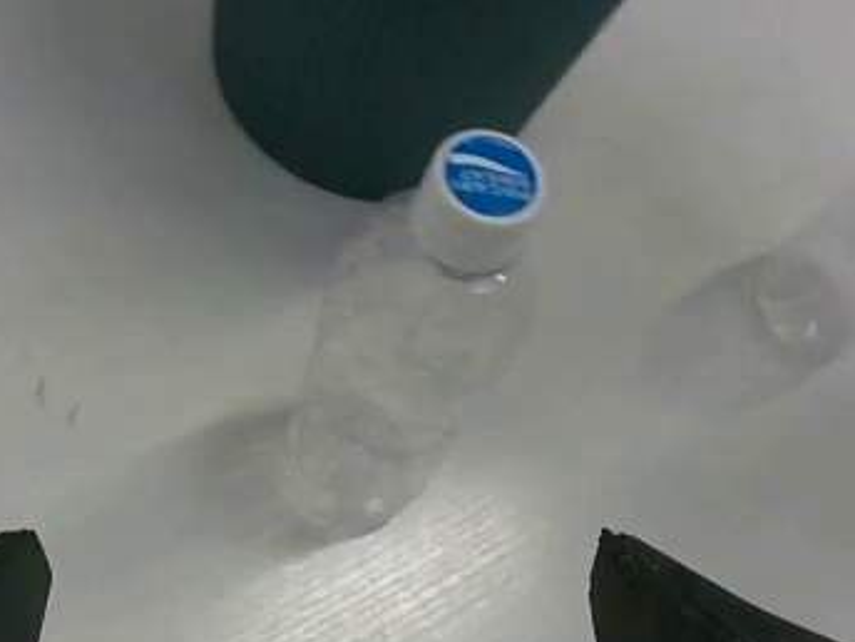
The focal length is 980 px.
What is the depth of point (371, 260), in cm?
27.9
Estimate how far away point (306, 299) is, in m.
0.455
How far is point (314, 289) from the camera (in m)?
0.458
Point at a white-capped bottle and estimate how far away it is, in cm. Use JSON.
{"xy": [428, 312], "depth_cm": 27.3}
